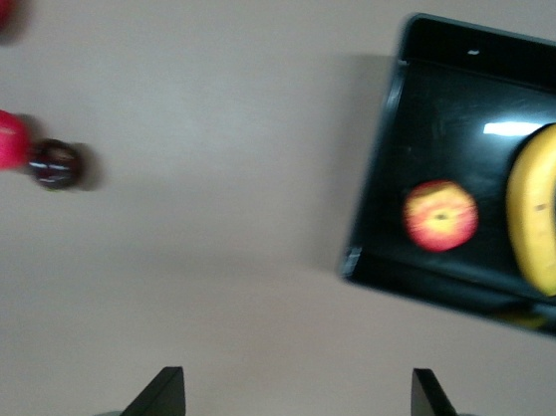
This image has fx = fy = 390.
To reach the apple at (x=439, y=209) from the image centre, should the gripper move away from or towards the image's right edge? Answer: Towards
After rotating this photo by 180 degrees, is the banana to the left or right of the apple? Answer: Left
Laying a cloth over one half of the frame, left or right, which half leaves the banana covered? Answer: Right
